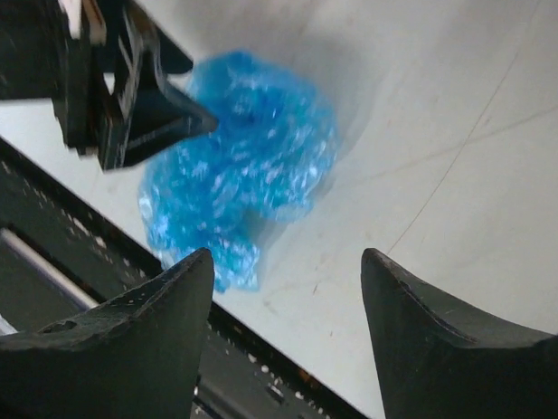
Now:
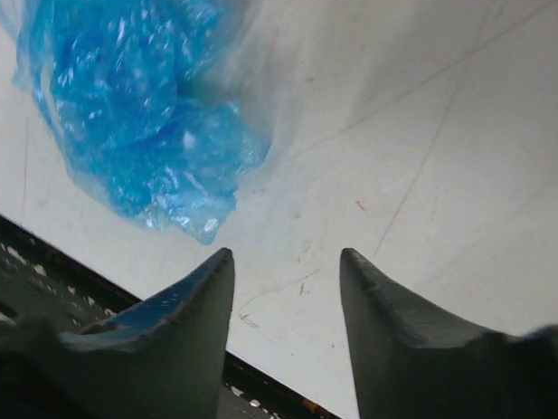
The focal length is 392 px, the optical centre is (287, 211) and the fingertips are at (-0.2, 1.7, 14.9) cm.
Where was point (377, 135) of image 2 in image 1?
[390, 186]
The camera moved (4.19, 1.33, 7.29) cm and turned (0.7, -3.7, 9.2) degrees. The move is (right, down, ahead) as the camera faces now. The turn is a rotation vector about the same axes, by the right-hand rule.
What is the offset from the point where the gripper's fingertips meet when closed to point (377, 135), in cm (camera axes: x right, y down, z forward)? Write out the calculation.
Match in image 1: (390, 186)
Lens distortion: small
Without the rotation = (390, 186) rotated by (-0.7, 3.7, -9.2) degrees = (412, 172)
Shift in y = 172 − 135 = 37 px
Pixels from centre = 172 − 211 = -39 px
Depth = (focal length × move down − pixels from centre × move ahead) / shift = (392 × 1.33 − (-39) × 7.29) / 37 = (521.36 − (-284.31)) / 37 = 805.67 / 37 = 21.8 cm
Right of the camera = (x − centre x) × depth / focal length = (377 − 287) × 21.8 / 392 = 5.0 cm
Down from the camera = (y − centre y) × depth / focal length = (135 − 211) × 21.8 / 392 = -4.2 cm
Offset = (right, down, depth) − fingertips = (5.0, -4.2, 21.8) − (-0.2, 1.7, 14.9) = (5.2, -5.9, 6.9) cm
Between the fingers? no
